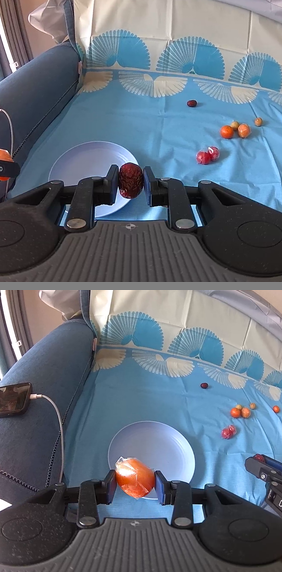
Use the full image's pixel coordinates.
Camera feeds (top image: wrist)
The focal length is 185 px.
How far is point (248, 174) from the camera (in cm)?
35.9
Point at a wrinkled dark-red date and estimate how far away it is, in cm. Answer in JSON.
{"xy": [130, 180], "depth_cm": 12.7}
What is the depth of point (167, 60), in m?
0.675
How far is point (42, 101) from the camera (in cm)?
50.7
